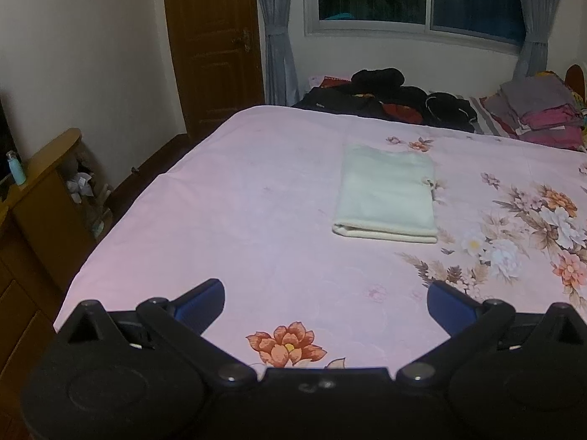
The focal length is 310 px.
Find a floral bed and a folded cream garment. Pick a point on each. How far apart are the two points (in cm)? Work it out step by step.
Floral bed: at (252, 217), depth ~ 59.4 cm
Folded cream garment: at (386, 194), depth ~ 64.6 cm
Offset across the image ~ 27.5 cm
Depth offset = 64.6 - 59.4 = 5.2 cm
Distance = sqrt(offset across the image**2 + depth offset**2) = sqrt(27.5**2 + 5.2**2) = 28.0 cm
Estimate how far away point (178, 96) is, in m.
2.52
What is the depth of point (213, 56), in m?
2.24
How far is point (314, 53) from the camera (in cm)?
212.7
